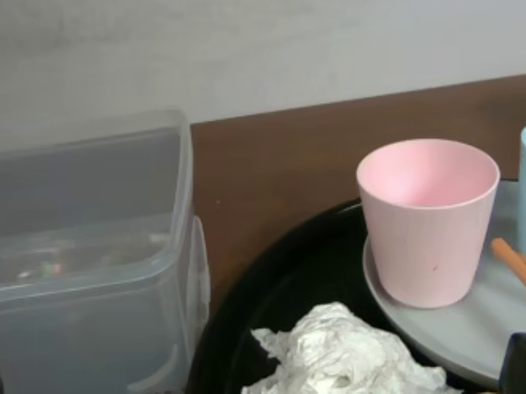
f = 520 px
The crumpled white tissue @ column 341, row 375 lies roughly 16.1 cm from the fingertips.
